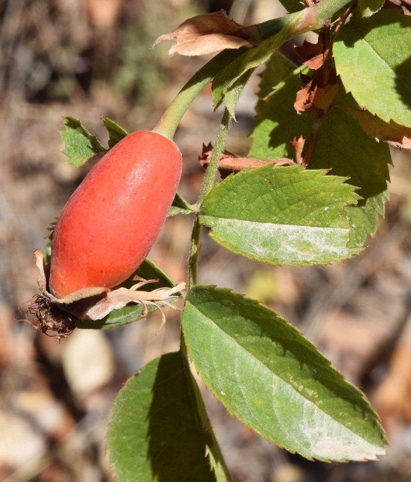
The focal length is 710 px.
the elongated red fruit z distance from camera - 6.8 cm
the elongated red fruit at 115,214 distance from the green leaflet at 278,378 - 2.4 cm
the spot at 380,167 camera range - 8.6 cm
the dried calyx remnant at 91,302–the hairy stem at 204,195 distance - 1.8 cm
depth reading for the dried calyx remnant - 7.2 cm
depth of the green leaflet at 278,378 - 7.5 cm
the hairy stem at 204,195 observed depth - 8.0 cm
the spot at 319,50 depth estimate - 7.8 cm
